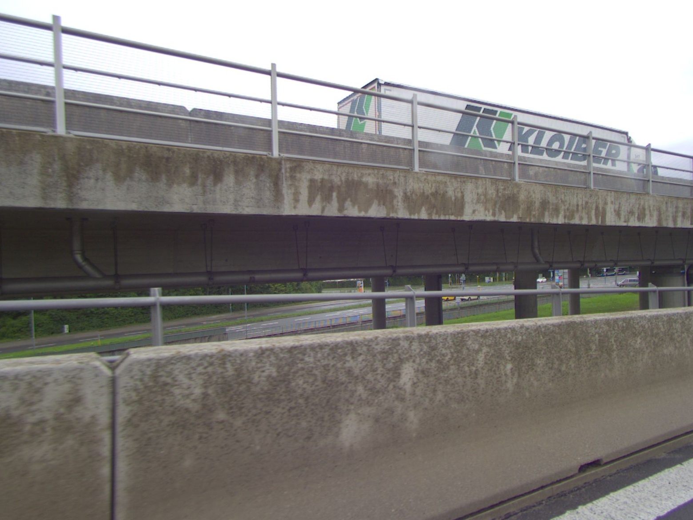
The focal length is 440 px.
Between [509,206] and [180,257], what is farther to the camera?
[180,257]

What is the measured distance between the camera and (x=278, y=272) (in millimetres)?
7637

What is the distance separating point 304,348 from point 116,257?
37.8m

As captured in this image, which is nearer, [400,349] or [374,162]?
[374,162]

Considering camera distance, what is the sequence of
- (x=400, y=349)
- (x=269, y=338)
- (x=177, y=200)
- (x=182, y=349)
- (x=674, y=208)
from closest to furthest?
(x=177, y=200) < (x=674, y=208) < (x=400, y=349) < (x=182, y=349) < (x=269, y=338)

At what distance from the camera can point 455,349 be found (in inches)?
1665

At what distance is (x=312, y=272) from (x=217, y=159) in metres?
3.34

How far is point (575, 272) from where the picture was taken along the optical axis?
5104 cm

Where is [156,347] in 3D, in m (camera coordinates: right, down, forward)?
(-21.49, 9.46, 49.47)

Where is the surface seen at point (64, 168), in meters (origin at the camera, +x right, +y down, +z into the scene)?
(-2.72, -0.85, 4.23)

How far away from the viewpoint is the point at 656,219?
10.1 meters

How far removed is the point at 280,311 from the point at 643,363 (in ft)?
235

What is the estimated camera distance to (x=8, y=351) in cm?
5171

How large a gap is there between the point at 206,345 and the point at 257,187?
51081mm

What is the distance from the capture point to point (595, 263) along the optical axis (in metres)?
12.6

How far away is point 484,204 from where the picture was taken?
7266 mm

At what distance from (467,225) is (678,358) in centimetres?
602

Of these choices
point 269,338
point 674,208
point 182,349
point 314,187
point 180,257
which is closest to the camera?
point 314,187

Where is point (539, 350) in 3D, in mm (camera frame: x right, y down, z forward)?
(1380, 620, 3135)

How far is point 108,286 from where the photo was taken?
630 cm

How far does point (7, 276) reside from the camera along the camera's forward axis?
5.79 meters

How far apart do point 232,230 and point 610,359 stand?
6699 mm

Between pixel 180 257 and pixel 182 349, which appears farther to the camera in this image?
pixel 182 349
